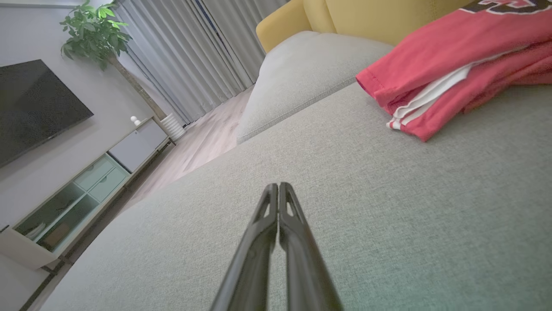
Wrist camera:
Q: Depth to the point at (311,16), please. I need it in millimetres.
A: Roughly 1958 millimetres from the viewpoint.
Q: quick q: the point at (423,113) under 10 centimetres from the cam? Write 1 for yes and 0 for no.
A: 0
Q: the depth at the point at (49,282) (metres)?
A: It's roughly 1.592 metres from the lens.
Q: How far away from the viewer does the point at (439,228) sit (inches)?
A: 5.7 inches.
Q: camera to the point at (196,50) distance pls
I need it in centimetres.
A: 338.8 centimetres or so.
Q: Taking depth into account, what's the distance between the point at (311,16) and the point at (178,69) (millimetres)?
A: Somewhere around 2562 millimetres.
